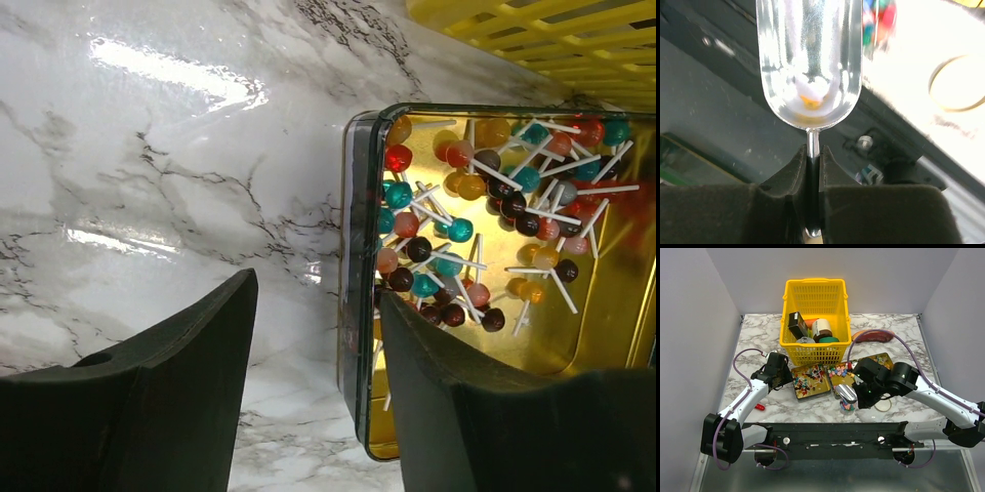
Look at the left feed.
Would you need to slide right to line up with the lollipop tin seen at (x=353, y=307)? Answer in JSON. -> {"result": true}
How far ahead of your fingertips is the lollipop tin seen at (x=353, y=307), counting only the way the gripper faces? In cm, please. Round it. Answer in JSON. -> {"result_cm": 3}
